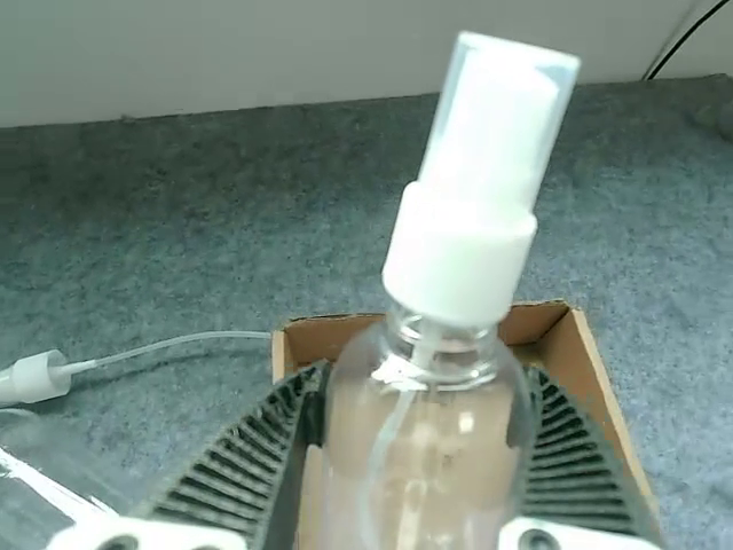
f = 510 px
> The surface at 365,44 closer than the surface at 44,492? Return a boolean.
False
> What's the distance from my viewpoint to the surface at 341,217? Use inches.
Approx. 13.3 inches
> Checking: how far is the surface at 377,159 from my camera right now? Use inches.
Approx. 14.4 inches
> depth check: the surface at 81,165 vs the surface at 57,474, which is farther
The surface at 81,165
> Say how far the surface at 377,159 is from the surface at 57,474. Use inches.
Approx. 10.3 inches
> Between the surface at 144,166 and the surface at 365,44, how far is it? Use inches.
Approx. 6.8 inches
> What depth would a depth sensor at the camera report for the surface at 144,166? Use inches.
Approx. 13.7 inches
